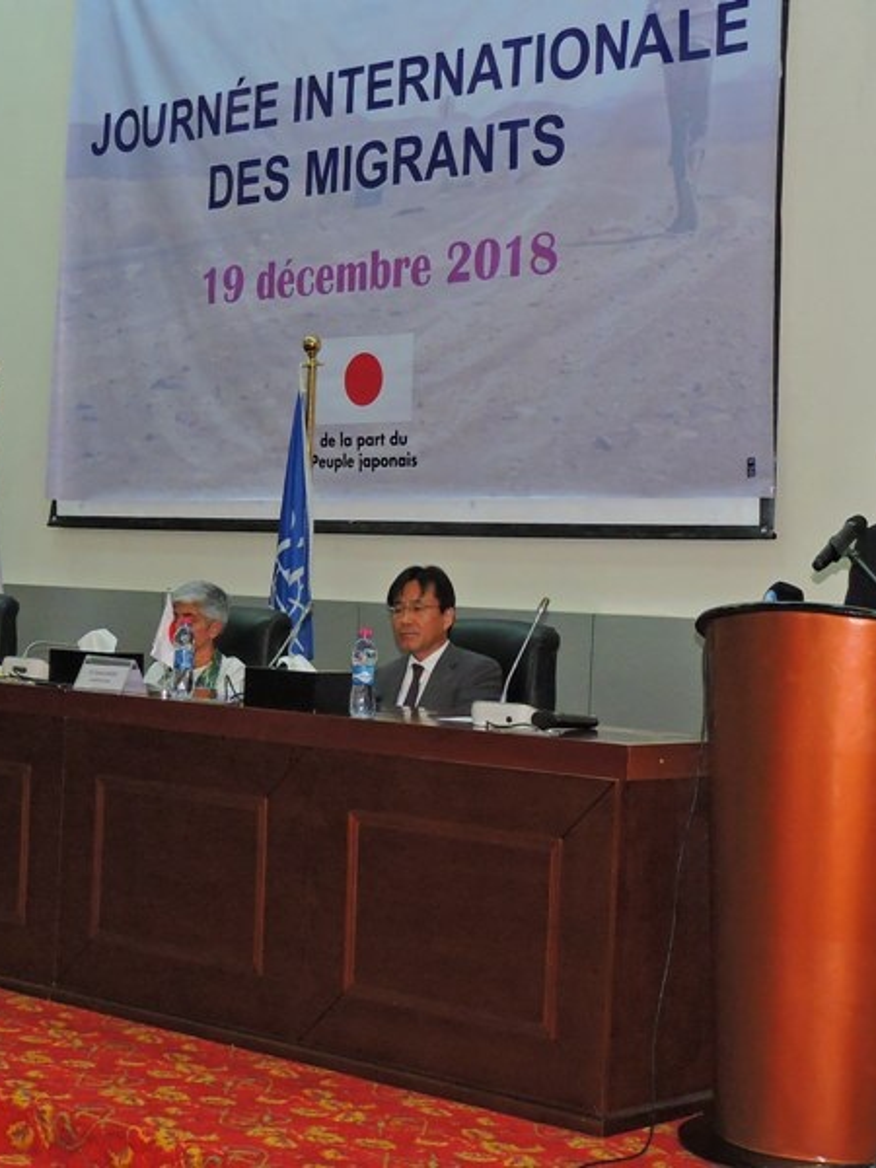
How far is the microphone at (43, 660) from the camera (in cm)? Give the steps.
Edge pixels: (3, 660), (82, 663)
Real size parallel to the image plane ~ 25.1 cm
Size in pixels = sqrt((82 - 3)**2 + (663 - 660)**2) = 79 px
Focal length ~ 2250 px
Distance = focal length * real size / size in pixels = 2250 * 25.1 / 79 = 714.9 cm
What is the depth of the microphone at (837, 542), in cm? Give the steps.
Edge pixels: (866, 518), (815, 573)
Real size parallel to the image plane ~ 16.6 cm
Size in pixels = sqrt((866 - 815)**2 + (573 - 518)**2) = 75 px
Distance = focal length * real size / size in pixels = 2250 * 16.6 / 75 = 498.0 cm
